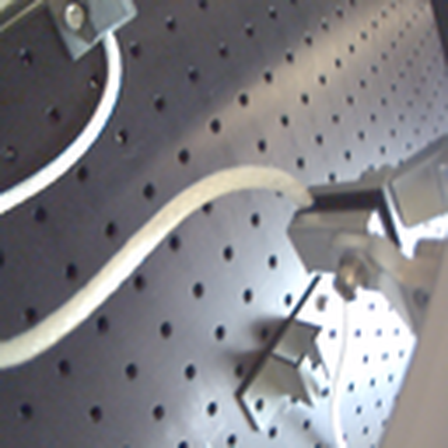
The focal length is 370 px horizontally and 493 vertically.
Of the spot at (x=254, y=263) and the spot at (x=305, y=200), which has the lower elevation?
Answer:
It's the spot at (x=254, y=263).
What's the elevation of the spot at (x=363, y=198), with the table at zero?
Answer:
It's 10.0 cm up.
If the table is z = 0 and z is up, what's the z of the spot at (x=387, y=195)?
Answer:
It's 11.0 cm up.
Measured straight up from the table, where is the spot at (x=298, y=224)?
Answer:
Its height is 8.1 cm.
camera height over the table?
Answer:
The camera is at 17.2 cm.
